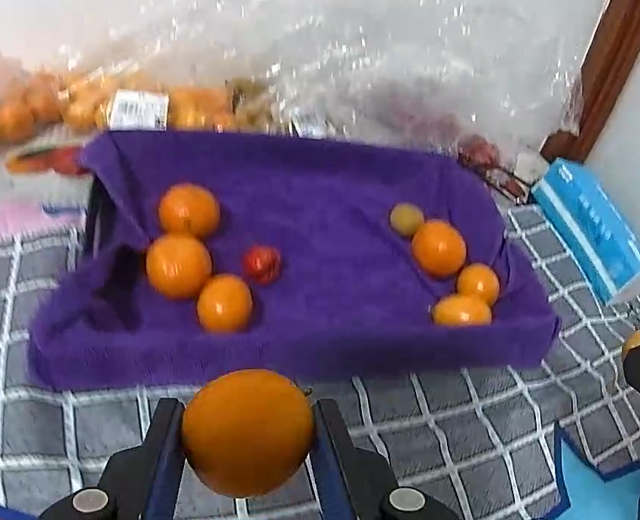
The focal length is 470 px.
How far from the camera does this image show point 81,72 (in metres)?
0.36

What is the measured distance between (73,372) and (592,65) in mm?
775

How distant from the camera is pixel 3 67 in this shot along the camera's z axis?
30.4 cm

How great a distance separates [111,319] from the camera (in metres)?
0.23

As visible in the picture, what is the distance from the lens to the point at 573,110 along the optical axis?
1.683 feet

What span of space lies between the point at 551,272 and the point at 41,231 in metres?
0.45

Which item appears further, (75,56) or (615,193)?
(615,193)

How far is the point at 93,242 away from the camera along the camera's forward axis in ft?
0.85

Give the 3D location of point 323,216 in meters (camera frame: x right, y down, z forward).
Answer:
(0.003, -0.035, 0.376)

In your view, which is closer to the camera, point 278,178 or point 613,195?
point 278,178

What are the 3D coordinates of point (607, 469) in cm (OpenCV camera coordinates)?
(22.4, 14.8, 27.6)

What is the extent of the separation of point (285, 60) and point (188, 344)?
30.2 centimetres

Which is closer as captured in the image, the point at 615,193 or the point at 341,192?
the point at 341,192

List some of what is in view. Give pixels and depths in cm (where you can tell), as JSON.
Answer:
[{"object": "small yellow-green fruit", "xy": [405, 216], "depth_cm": 37.5}, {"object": "purple towel", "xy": [330, 329]}, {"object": "small red fruit", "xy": [261, 263], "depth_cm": 29.6}]

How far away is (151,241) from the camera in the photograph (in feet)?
0.98

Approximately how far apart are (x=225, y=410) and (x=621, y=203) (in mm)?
732

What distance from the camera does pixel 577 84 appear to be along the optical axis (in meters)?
0.58

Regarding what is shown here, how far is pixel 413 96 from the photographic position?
0.41 m
